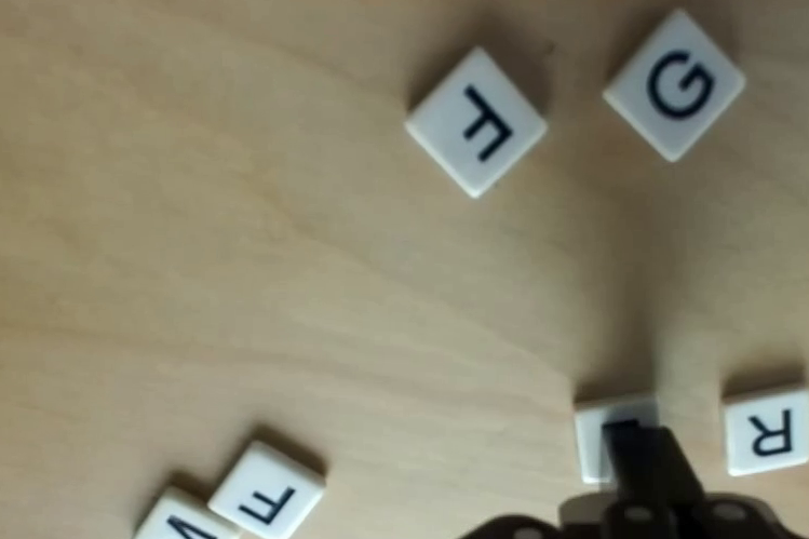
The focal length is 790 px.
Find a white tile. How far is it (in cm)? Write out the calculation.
Location: (477, 125)
Endpoints: (438, 85), (515, 162)
Span in pixels = sqrt((515 - 438)^2 + (162 - 85)^2) = 109 px
True span: about 1.9 cm
Distance from the camera = focal length * true span / span in pixels = 790 * 1.9 / 109 = 13.8 cm
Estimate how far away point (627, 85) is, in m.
0.14
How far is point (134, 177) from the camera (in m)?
0.14
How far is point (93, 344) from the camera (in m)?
0.16
